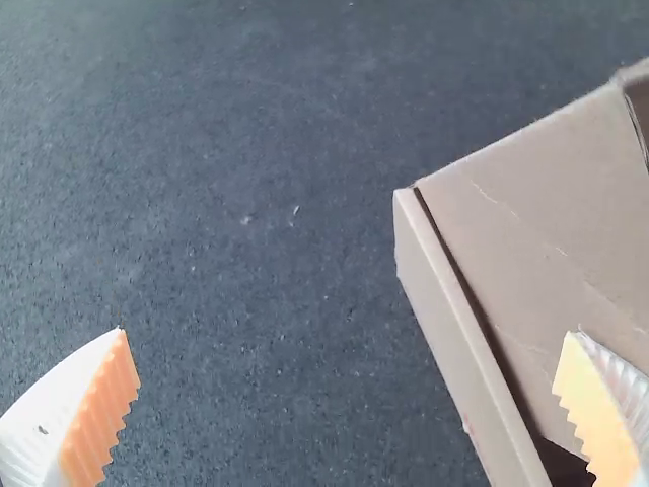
**Depth estimate for the box at column 527, row 263, please. Answer in a sentence.**
The box at column 527, row 263 sits about 0.150 metres away.

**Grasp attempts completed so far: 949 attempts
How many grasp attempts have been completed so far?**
So far, 949 grasp attempts have been completed.

**Am I right that the point at column 75, row 375 is closer to the camera than the point at column 625, row 65, or not?**
yes

**Estimate the camera's range to the point at column 369, row 105. Answer in a sentence.**
I'd estimate 0.298 metres.

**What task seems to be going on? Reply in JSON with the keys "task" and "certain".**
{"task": "possibly moving the gripper near a cardboard box to handle it or something in it", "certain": false}

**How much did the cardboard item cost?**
The photo can't show what the cardboard item cost.

**Which of the point at column 369, row 160 and the point at column 464, row 385 is at the greater distance from the camera? Answer in a sentence.**
I'd go with the point at column 369, row 160.

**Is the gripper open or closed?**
The gripper is open, with its two fingers spread wide apart.

